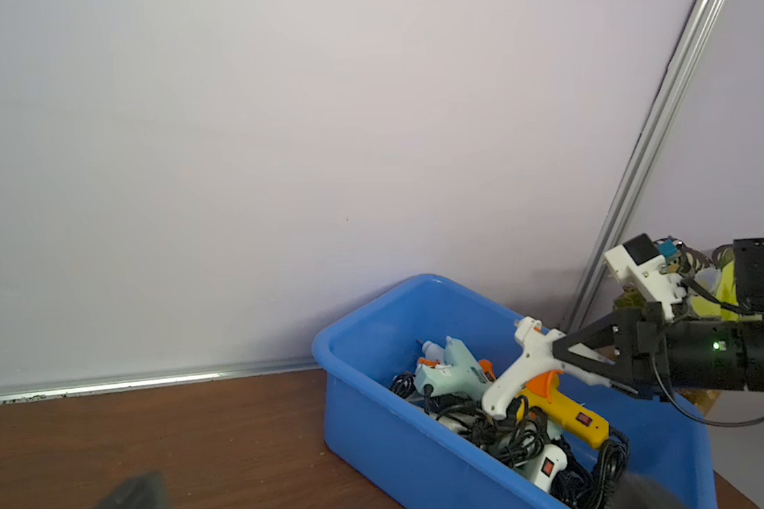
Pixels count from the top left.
To be level with the white glue gun at (535,361), the gripper must still advance 0.319 metres.
The lateral move that lines the hand up with the white glue gun at (535,361) is 0.166 metres right.
